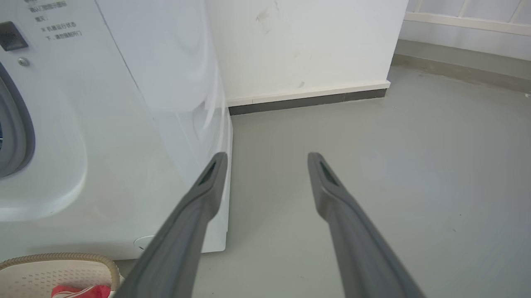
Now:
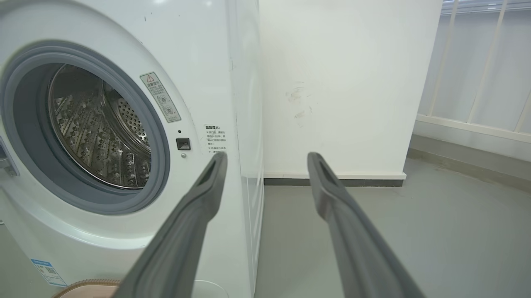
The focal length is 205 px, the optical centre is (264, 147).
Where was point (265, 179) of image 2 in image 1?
[231, 108]
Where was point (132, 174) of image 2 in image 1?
hidden
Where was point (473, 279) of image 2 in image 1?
[463, 185]
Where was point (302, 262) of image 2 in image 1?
[279, 192]
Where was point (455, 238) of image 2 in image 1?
[442, 144]
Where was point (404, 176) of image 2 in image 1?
[388, 84]
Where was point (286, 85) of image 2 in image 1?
out of view
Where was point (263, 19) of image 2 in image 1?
out of view
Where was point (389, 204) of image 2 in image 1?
[372, 117]
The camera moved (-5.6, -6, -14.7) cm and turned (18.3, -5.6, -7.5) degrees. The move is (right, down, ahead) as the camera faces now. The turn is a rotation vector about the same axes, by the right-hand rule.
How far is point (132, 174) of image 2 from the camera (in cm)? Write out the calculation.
Match in image 1: hidden, so can't triangulate
Depth by eye ≈ 69.0 cm
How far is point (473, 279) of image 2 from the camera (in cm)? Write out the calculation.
Match in image 1: (463, 185)
Lens distortion: too large to triangulate
Depth by eye ≈ 56.5 cm
